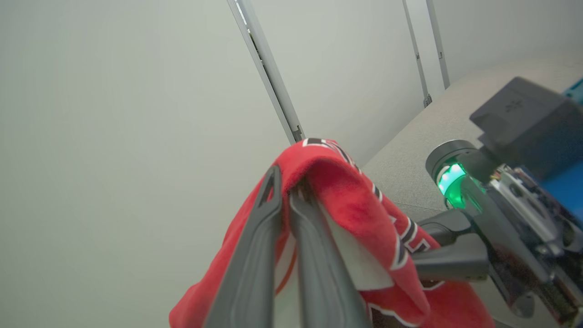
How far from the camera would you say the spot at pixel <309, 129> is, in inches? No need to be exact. ~34 in
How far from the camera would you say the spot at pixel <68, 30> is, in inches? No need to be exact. ~17 in
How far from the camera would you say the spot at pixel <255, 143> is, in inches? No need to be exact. ~28 in
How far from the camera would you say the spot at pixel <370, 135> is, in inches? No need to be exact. ~43 in
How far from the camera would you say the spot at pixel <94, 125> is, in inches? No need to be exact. ~19 in
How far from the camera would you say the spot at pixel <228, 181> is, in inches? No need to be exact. ~26 in
